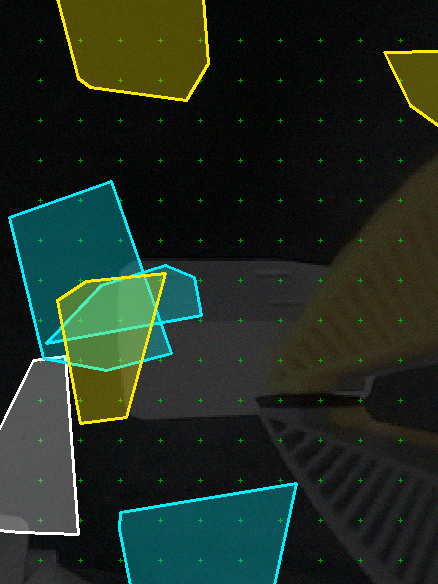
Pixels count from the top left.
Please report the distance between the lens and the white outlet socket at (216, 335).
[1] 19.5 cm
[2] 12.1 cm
2
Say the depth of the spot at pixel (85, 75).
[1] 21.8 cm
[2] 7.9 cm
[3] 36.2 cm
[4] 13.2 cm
4
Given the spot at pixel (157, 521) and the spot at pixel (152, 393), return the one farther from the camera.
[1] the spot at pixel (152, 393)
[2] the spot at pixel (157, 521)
2
